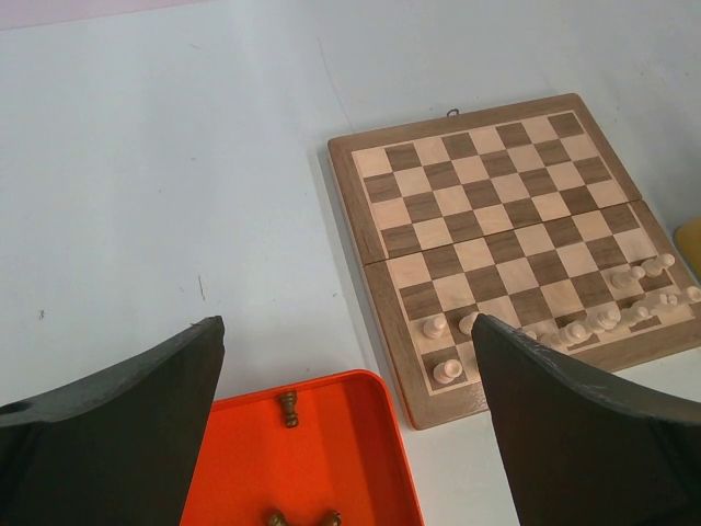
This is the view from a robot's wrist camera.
My fingers vs the board near (505, 213): how far apart, left to right?
[1] 5.8 inches to the left
[2] 5.8 inches to the right

2

find the forward offset of the board near (505, 213) from the fingertips along the approach axis
[1] 34.1 inches
[2] 8.5 inches
[3] 17.0 inches

2

How far do the arm's fingertips sit from the pale pawn near (446, 372)?
[1] 11.9 inches
[2] 8.3 inches
[3] 17.1 inches
[4] 24.4 inches

2

How far should you strafe to line up with the red tray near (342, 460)?

0.3 inches to the left.

Compute the distance along the gripper's forward axis from the finger tips to the red tray.
[1] 0.6 inches
[2] 1.3 inches
[3] 2.8 inches

1

